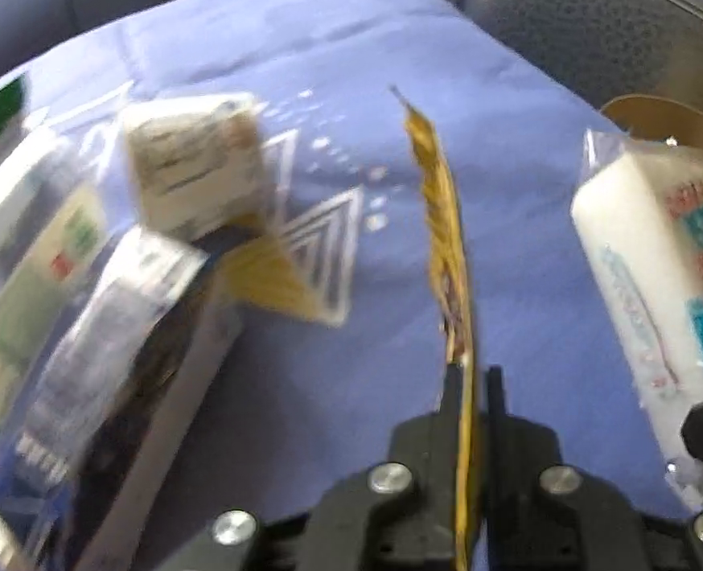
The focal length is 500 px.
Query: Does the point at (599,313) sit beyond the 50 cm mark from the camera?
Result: No.
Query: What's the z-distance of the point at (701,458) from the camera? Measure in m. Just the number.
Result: 0.102
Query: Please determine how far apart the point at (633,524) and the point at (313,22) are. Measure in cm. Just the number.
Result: 34.3
